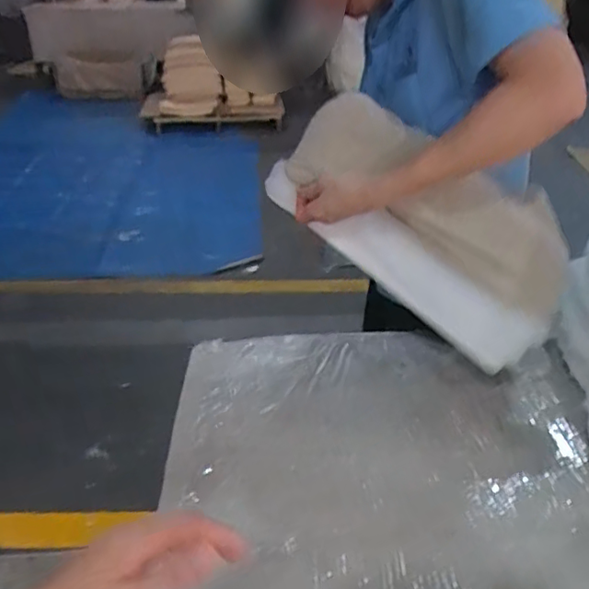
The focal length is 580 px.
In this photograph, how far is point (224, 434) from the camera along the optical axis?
86.5 centimetres

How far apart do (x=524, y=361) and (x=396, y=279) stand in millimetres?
293

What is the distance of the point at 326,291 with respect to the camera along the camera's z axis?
2.628 m

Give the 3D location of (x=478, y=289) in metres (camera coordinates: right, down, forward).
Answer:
(0.277, -0.008, 0.872)

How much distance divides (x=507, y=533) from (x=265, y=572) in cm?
30.3

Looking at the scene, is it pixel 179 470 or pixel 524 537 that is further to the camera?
pixel 179 470

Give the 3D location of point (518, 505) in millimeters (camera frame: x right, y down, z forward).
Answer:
(294, 277, 755)

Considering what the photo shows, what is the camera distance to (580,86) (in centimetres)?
69.2

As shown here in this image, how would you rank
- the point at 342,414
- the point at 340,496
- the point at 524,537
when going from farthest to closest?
the point at 342,414, the point at 340,496, the point at 524,537

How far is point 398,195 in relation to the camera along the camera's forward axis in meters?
0.799

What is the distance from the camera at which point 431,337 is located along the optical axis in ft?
3.484

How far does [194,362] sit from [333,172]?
0.425 m

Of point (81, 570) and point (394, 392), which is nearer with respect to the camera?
point (81, 570)

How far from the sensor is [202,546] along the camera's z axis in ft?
1.280

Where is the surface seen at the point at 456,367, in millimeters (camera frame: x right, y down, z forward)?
(280, 126, 995)

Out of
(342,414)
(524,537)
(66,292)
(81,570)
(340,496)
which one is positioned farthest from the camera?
(66,292)

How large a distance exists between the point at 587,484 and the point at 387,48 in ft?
2.349

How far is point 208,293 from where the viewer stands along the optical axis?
104.23 inches

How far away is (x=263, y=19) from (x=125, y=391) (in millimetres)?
1540

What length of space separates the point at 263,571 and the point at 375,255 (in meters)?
0.465

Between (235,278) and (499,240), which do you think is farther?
(235,278)

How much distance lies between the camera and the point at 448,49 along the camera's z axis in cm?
84.2

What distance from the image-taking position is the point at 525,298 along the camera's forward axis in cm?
85.2
